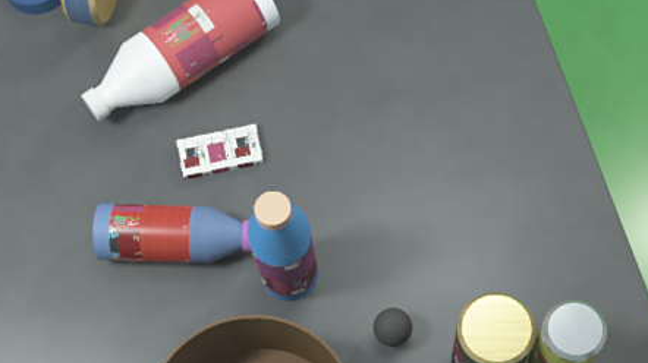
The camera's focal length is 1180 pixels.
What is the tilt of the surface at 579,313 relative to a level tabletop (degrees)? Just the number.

1

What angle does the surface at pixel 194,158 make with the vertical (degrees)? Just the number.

90

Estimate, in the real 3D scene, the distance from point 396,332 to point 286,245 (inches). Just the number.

5.8

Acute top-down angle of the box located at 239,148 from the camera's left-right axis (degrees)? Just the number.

12

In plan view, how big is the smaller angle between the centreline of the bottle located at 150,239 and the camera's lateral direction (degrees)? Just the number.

3

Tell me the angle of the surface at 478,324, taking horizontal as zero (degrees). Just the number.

0

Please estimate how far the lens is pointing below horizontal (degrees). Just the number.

67

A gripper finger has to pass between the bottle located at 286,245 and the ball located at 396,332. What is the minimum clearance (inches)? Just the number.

2.7

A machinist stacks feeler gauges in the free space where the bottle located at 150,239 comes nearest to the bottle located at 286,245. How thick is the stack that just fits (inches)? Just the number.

0.2

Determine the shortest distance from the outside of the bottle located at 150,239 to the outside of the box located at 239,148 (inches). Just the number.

1.6

